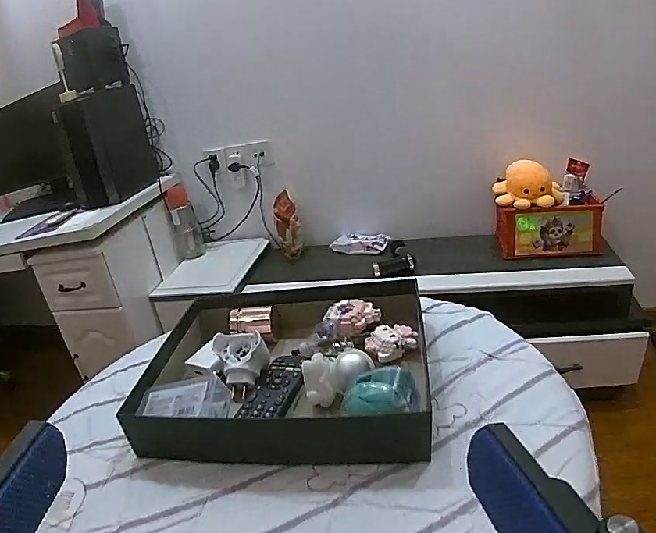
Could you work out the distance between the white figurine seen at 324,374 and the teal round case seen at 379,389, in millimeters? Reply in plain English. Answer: Measured in 3D, the distance from the white figurine seen at 324,374 to the teal round case seen at 379,389 is 60 mm.
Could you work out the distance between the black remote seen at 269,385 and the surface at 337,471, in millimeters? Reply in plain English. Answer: Measured in 3D, the distance from the black remote seen at 269,385 to the surface at 337,471 is 129 mm.
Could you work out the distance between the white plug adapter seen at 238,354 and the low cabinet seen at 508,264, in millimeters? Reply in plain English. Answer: Measured in 3D, the distance from the white plug adapter seen at 238,354 to the low cabinet seen at 508,264 is 1059 mm.
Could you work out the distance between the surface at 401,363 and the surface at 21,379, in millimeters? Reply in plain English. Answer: Measured in 3D, the distance from the surface at 401,363 to the surface at 21,379 is 2042 mm.
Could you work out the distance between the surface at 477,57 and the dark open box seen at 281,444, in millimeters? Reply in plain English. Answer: Measured in 3D, the distance from the surface at 477,57 to the dark open box seen at 281,444 is 1373 mm.
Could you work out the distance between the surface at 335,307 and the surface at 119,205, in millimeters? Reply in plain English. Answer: Measured in 3D, the distance from the surface at 335,307 to the surface at 119,205 is 1075 mm.
